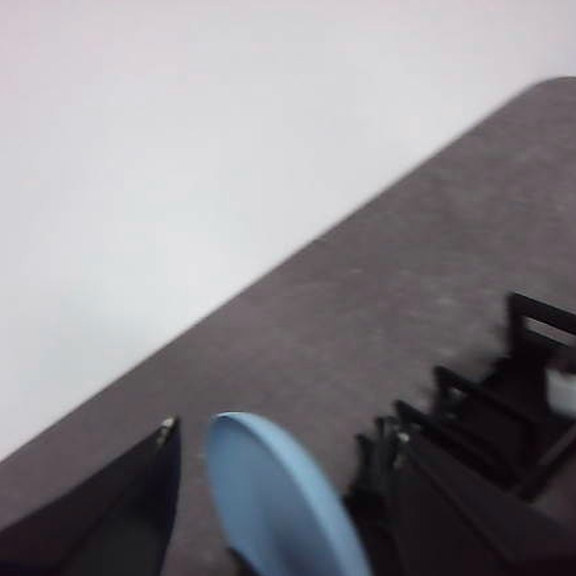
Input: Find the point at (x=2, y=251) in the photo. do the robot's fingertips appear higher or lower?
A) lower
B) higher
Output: A
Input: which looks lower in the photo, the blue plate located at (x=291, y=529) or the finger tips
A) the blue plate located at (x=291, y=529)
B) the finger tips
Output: A
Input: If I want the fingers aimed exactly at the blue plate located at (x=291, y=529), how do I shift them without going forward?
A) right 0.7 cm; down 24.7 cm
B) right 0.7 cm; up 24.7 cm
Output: A
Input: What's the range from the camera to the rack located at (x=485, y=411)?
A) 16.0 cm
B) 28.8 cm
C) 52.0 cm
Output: C
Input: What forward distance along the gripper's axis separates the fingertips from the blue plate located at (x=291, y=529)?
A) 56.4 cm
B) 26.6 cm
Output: B
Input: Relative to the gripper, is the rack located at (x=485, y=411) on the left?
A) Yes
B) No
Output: B
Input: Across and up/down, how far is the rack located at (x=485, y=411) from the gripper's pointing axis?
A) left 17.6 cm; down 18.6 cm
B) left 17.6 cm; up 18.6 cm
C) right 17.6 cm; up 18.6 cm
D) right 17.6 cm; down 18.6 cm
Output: D
